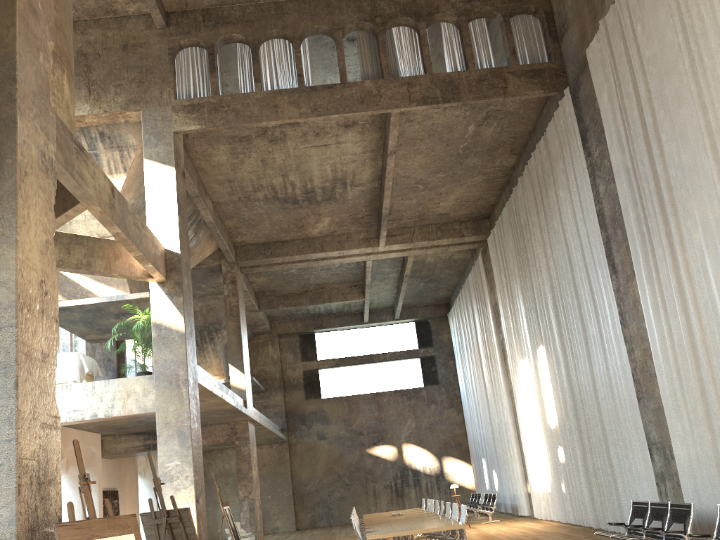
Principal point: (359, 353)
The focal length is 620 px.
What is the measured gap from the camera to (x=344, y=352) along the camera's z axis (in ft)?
190

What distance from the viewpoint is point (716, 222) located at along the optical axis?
26.1 feet

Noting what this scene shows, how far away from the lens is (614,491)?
1196 cm

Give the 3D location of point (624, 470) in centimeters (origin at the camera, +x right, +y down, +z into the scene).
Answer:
(492, 218, 1149)

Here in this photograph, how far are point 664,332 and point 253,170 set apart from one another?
10084mm

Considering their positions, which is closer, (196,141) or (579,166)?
(579,166)

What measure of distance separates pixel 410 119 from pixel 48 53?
9616 mm

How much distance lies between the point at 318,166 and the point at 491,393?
1023 cm

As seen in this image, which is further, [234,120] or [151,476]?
[151,476]

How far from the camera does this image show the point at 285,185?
16.0 meters

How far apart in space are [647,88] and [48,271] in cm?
871

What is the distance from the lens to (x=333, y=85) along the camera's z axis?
40.9 feet

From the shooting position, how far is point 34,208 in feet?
15.6

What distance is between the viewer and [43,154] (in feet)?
16.5

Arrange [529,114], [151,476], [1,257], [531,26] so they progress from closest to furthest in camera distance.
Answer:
[1,257] < [531,26] < [529,114] < [151,476]

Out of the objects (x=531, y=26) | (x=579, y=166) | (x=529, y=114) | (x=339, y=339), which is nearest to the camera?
(x=579, y=166)

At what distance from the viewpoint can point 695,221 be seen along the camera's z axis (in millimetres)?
8433

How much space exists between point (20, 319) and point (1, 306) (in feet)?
0.51

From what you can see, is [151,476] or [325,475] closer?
[151,476]

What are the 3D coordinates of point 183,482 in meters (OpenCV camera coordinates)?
(-3.09, 2.25, 10.79)

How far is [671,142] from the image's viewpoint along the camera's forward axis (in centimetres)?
875

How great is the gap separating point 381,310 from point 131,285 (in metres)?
15.6

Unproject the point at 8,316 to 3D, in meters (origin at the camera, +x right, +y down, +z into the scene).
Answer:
(-2.46, -0.26, 4.32)
